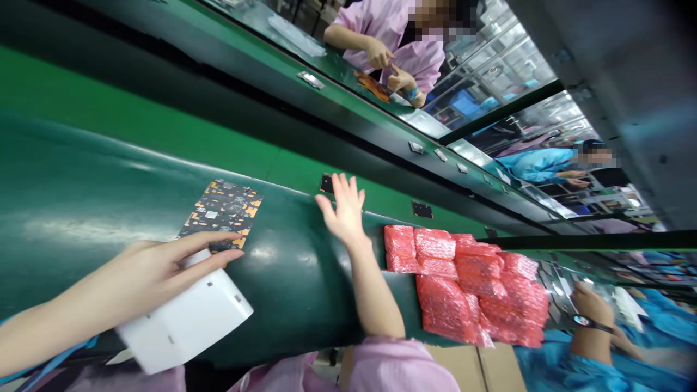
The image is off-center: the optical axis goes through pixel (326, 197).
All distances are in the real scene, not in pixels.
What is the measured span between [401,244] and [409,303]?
0.642ft

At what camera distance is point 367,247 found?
0.995 ft

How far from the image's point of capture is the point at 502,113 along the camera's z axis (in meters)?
0.708

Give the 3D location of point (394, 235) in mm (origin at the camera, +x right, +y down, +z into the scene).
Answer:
(158, 118, 403)

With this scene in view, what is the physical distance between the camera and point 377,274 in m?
0.292

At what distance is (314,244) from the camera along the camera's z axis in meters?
0.356

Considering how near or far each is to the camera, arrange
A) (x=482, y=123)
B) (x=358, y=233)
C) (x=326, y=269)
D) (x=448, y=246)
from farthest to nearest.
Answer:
(x=482, y=123), (x=448, y=246), (x=326, y=269), (x=358, y=233)

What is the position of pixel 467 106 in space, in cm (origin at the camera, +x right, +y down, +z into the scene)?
(201.8, -172.7, 246.9)

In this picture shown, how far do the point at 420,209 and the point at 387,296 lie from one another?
409mm

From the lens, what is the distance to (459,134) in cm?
86.3

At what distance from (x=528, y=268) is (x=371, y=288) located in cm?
52.8

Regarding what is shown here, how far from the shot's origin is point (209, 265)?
0.532 ft

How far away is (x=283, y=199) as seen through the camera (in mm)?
354

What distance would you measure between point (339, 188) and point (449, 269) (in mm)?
380

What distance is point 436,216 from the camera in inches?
25.87

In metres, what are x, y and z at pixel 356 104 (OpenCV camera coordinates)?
(0.119, -0.481, 0.677)

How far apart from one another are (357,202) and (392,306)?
0.772ft

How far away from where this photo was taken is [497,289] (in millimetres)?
374

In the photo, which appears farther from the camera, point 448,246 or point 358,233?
point 448,246

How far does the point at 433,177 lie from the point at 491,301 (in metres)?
0.550

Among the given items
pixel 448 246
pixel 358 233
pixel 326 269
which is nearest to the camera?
pixel 358 233

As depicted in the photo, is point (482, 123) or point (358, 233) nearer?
point (358, 233)
